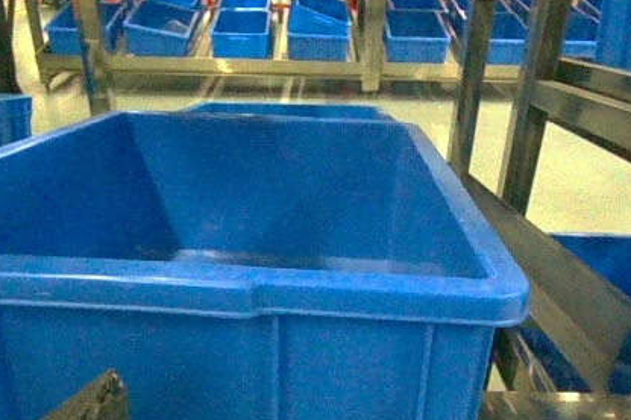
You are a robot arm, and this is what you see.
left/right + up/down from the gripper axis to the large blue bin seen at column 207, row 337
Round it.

Aligning the claw with the large blue bin seen at column 207, row 337 in the tool frame takes 6 cm left and 9 cm down.

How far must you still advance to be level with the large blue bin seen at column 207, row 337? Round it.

Measured along the approach axis, the fingertips are short of the large blue bin seen at column 207, row 337 by 14 cm.

